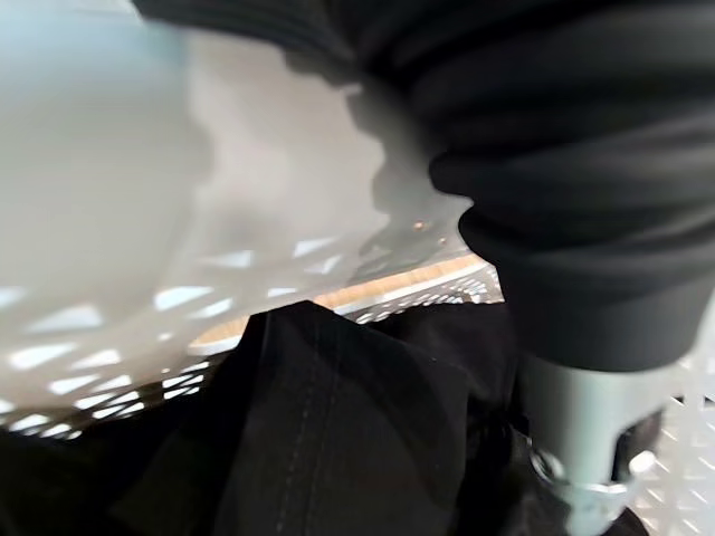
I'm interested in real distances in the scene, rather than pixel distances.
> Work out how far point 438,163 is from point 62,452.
Approx. 15.3 cm.
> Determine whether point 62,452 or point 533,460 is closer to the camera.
Point 533,460.
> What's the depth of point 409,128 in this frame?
Approx. 7.6 cm.
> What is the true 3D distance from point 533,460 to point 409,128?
Approx. 8.4 cm.
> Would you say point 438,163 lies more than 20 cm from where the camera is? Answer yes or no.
No.
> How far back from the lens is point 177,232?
Approx. 8.7 cm.
